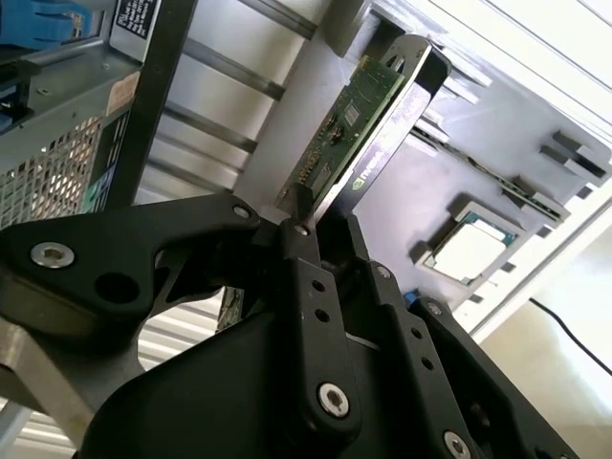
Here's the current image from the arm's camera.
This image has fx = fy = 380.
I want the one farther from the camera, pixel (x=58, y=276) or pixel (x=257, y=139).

pixel (x=257, y=139)

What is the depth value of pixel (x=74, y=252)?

6.8 centimetres

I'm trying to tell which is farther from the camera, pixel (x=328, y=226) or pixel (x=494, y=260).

pixel (x=494, y=260)

